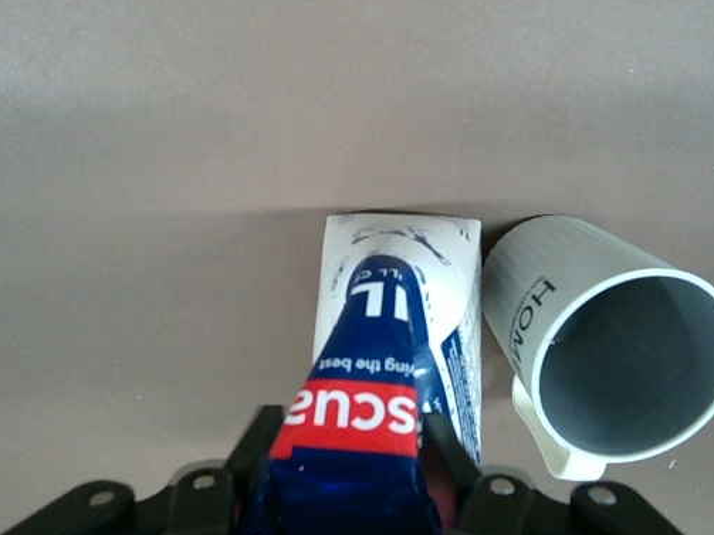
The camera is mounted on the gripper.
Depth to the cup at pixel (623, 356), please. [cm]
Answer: 26.3 centimetres
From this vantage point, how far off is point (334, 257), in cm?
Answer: 24.9 centimetres
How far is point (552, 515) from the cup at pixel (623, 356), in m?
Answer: 0.184 metres
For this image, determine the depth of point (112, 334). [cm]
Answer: 29.4 centimetres
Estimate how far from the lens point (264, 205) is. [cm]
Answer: 27.4 centimetres
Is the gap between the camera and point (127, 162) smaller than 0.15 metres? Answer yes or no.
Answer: no
